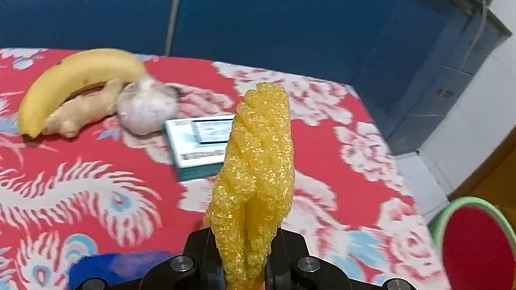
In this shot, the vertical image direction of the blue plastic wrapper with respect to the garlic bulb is down.
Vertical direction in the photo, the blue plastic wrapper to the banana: up.
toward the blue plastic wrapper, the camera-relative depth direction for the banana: closer
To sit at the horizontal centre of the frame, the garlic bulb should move right.
